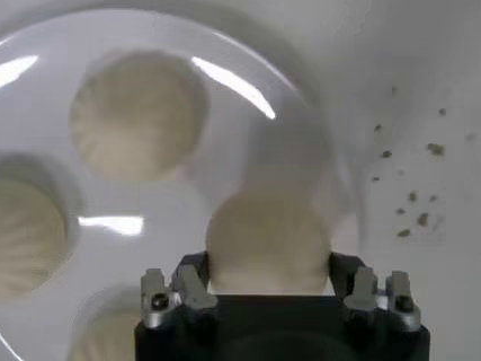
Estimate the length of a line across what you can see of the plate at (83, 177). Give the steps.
True size ~ 19.1 cm
Endpoints: (22, 30), (133, 297)
Size in the image = sqrt((133 - 22)**2 + (297 - 30)**2) = 289 px
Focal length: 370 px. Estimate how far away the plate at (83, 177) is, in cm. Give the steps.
Depth = focal length * true size / size in the image = 370 * 19.1 / 289 = 24.5 cm
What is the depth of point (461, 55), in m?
0.30
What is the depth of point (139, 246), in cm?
26.8
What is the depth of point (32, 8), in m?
0.26
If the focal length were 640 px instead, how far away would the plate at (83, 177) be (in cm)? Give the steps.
Depth = focal length * true size / size in the image = 640 * 19.1 / 289 = 42.3 cm
